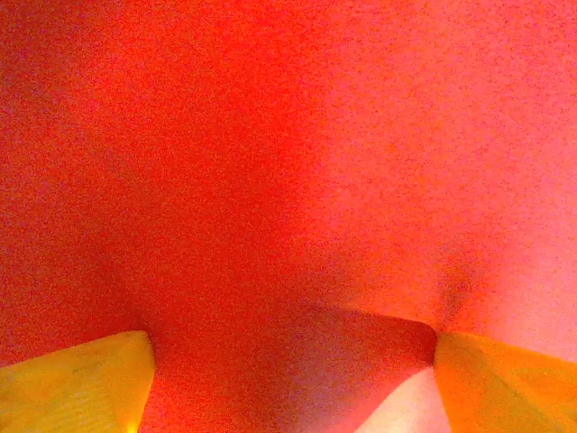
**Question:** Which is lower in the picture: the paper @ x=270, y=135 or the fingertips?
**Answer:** the fingertips

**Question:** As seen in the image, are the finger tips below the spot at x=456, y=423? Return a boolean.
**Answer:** false

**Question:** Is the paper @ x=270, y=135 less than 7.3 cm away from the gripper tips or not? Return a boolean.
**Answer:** true

